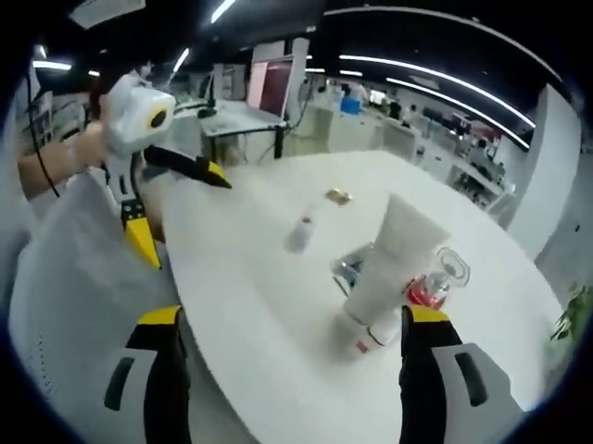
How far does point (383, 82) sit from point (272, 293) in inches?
200.19

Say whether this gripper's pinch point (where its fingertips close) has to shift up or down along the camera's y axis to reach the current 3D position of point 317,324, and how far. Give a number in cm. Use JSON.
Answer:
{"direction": "down", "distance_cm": 8.3}

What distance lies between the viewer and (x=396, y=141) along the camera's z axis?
5.621 feet

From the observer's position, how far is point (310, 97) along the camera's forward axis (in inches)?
122.06

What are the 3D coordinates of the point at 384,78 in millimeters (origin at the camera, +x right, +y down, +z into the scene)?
(2131, -3405, 3315)

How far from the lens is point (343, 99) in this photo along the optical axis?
2.57 metres

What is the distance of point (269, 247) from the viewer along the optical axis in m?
0.35

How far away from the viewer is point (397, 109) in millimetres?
3527

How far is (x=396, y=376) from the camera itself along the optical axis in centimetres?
17.4

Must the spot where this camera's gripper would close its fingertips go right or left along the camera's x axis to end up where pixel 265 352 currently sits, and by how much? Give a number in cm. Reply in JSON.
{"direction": "left", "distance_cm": 4.5}

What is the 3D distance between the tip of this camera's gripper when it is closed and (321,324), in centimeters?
14.4

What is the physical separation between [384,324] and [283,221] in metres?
0.30

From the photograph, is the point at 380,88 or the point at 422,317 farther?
the point at 380,88

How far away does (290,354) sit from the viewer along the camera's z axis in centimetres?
20.3

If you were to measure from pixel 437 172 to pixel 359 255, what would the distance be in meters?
2.16

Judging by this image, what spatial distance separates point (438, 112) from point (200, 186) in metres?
4.85

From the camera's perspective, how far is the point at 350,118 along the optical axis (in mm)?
2417

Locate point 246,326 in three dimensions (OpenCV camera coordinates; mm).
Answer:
(-60, 136, 226)

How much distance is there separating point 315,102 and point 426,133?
2586 millimetres

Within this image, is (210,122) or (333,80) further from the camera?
(333,80)

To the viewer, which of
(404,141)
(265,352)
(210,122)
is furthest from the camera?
(404,141)

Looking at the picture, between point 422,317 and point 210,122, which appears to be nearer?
point 422,317

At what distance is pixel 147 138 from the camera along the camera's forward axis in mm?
157

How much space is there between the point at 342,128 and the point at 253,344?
2.94 metres

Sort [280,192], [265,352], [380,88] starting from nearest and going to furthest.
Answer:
[265,352] → [280,192] → [380,88]

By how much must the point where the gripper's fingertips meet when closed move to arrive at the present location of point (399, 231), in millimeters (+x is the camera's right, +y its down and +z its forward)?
(78, -48, 21)

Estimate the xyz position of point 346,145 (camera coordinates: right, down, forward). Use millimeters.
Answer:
(765, -1121, 2627)
